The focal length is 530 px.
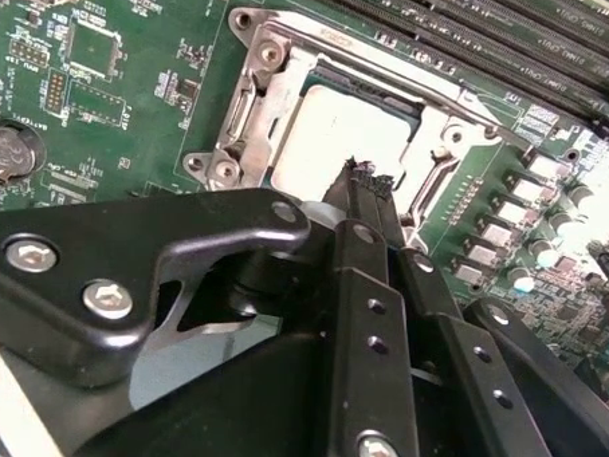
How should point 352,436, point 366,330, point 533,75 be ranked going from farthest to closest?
1. point 533,75
2. point 366,330
3. point 352,436

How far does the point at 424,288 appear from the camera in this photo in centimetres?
11.5

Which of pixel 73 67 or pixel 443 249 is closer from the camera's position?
pixel 73 67

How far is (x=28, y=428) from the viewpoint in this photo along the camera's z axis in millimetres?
66

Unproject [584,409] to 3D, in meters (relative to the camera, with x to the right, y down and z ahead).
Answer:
(0.051, 0.033, 0.095)

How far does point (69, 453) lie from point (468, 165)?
0.168m

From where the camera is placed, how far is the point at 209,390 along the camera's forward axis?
7.1 cm

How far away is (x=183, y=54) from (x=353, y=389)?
0.146 m

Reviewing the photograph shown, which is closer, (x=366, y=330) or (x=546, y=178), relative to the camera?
(x=366, y=330)

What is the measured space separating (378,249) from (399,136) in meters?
0.076

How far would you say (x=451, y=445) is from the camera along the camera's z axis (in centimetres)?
7.9

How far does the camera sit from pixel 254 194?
4.68 inches

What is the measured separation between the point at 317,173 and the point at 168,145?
0.189ft

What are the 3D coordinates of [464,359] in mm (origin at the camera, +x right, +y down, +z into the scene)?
(27, 22, 89)

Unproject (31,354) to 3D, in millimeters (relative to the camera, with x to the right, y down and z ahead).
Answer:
(-35, 16, 69)

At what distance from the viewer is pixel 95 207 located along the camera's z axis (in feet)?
0.289

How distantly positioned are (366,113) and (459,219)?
6.0 centimetres

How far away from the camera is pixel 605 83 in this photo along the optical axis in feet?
0.565

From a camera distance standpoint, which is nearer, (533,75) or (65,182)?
(533,75)

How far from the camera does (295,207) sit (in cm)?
12.2

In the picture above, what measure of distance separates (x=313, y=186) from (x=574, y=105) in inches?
3.69

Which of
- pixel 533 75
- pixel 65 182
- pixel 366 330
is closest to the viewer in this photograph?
pixel 366 330

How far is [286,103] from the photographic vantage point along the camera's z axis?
0.592 feet
